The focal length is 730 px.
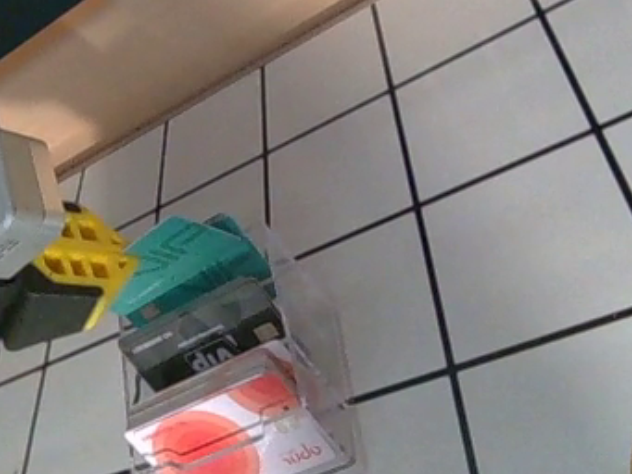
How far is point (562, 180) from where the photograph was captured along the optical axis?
14.62 inches

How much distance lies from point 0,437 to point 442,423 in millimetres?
331

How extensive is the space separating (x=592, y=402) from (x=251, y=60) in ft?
1.33

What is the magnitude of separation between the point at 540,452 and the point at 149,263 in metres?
0.20

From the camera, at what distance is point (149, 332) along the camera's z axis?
37.8cm

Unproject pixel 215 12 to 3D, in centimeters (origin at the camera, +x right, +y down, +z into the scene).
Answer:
(-8.1, -18.2, 57.5)

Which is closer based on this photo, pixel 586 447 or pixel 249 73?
pixel 586 447

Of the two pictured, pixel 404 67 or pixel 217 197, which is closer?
pixel 404 67

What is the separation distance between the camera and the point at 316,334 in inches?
14.54

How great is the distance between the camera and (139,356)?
384 millimetres

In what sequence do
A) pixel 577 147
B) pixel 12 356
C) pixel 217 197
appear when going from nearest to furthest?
pixel 577 147 → pixel 217 197 → pixel 12 356

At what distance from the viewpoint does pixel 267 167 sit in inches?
19.81

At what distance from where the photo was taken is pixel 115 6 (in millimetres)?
565

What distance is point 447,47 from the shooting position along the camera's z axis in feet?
1.53

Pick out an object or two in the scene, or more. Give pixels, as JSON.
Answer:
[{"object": "clear plastic box", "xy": [334, 374]}]

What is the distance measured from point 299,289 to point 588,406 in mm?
144

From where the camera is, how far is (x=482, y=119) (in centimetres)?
42.0

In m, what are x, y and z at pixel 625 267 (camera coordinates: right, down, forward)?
(0.134, 0.013, 0.332)
